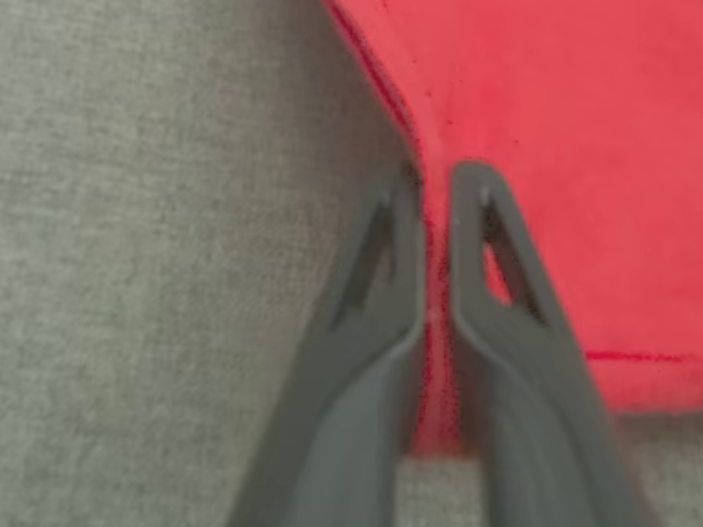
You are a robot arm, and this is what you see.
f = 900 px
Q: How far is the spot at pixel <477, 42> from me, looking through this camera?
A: That's 17.6 centimeters.
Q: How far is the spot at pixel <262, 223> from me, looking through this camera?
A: That's 15.6 centimeters.
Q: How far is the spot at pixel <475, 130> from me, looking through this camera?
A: That's 16.2 centimeters.
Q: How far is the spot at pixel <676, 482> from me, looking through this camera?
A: That's 15.7 centimeters.
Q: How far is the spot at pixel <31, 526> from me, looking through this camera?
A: That's 13.0 centimeters.
